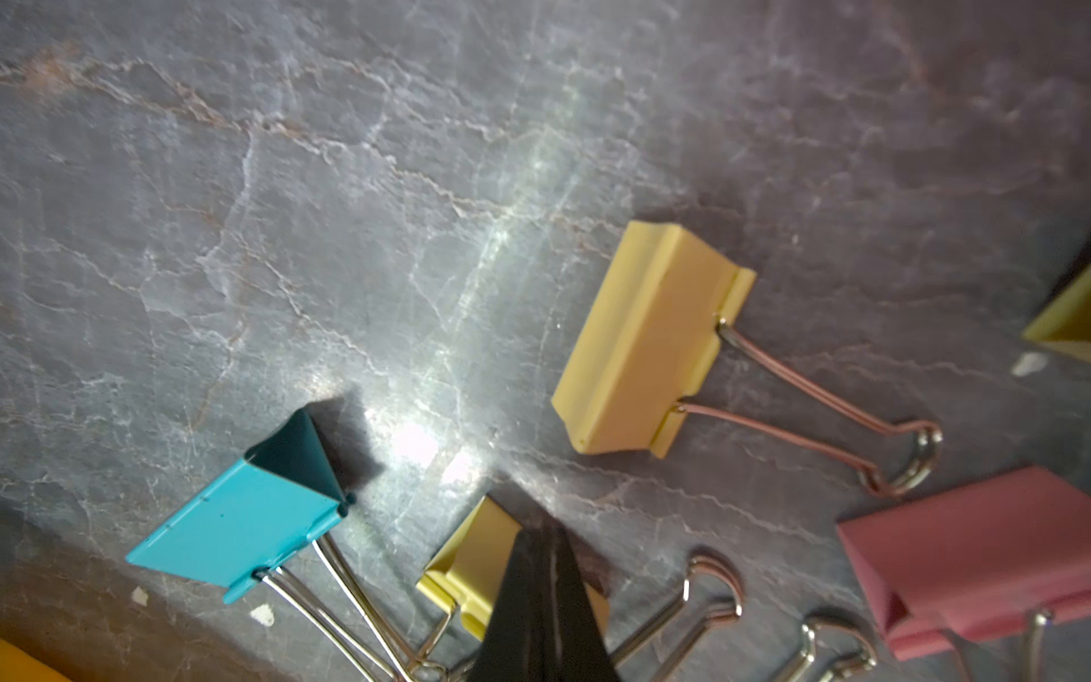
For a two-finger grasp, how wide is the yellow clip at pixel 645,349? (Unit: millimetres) approx. 33 millimetres
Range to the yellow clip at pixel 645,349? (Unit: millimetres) approx. 87 millimetres
